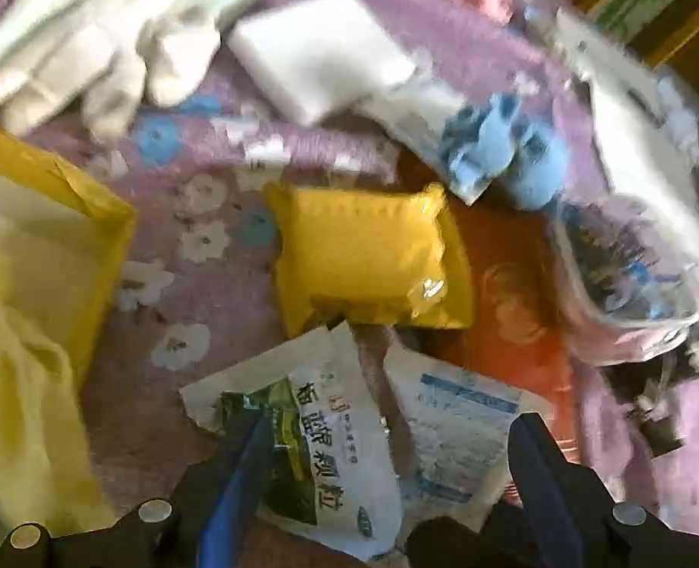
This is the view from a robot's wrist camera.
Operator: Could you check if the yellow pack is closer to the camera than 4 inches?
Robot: No.
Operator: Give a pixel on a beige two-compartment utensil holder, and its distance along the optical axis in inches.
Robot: Not in the image.
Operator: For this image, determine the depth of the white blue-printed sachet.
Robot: 5.6 inches.
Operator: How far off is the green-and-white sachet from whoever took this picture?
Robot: 5.2 inches.
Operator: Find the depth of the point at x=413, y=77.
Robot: 9.1 inches.
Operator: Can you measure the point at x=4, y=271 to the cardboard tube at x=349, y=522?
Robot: Cardboard tube not found.
